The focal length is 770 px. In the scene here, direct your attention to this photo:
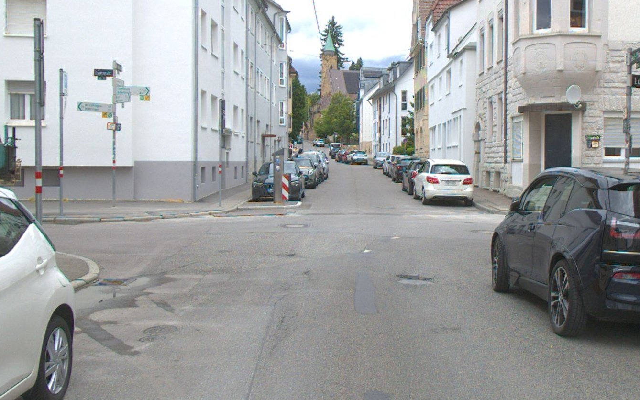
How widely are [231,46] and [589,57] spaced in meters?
16.6

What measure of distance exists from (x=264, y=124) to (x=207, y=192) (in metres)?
20.3

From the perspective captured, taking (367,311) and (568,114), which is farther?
(568,114)

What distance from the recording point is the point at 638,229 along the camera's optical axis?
22.2 feet

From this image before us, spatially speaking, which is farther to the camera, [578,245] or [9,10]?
[9,10]

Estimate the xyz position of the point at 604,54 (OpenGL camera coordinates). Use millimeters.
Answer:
(9177, 4471, -24318)

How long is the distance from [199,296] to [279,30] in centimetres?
5093

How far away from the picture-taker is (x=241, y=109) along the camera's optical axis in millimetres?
37403

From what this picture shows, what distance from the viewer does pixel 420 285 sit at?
10.2 m

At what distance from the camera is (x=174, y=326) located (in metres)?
7.77

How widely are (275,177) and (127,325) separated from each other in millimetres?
17640

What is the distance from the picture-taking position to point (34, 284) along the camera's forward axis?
4.82 meters

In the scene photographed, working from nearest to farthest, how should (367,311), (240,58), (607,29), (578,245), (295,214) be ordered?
(578,245), (367,311), (295,214), (607,29), (240,58)

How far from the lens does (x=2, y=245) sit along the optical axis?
4582mm

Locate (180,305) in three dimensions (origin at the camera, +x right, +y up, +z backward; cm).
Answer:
(-158, -115, -896)

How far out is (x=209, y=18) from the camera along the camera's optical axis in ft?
95.6

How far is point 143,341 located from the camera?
711 cm

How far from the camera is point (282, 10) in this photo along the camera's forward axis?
57742mm

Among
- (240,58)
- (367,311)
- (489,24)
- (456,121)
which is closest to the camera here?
(367,311)

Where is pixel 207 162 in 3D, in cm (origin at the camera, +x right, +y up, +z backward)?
(-416, 132, -2895)

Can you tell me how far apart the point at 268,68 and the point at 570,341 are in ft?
149

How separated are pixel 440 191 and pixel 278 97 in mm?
32728

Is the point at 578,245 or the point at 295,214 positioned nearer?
the point at 578,245
